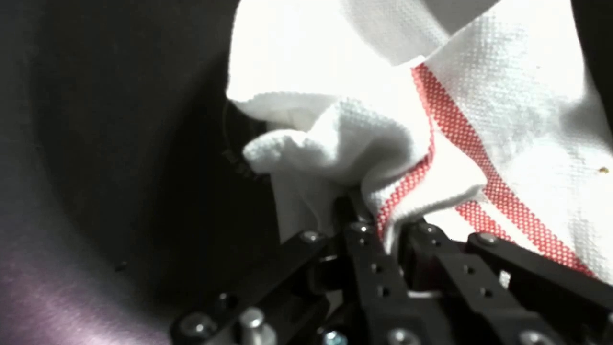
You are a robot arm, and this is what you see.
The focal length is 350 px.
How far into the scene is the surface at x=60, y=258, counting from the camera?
17.1 centimeters
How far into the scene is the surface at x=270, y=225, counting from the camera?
18.2 centimeters
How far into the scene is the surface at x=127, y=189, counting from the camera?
17.1 centimeters
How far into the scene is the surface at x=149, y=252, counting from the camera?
18.1 centimeters
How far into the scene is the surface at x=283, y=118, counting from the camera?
15.0 centimeters
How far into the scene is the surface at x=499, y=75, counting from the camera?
15.5 centimeters
